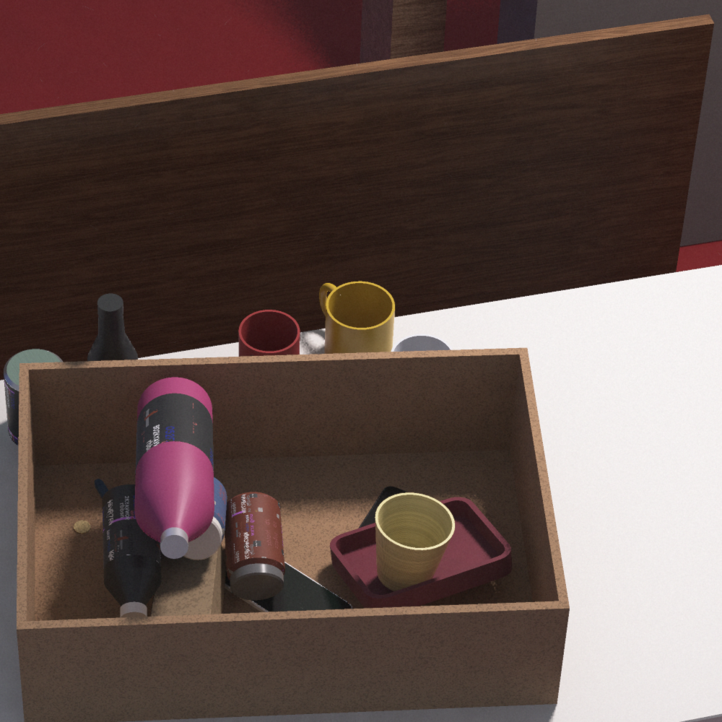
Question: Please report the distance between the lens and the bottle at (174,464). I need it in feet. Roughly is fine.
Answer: approx. 10ft

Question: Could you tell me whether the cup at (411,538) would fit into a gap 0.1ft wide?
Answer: no

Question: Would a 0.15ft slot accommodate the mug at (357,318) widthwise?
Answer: no

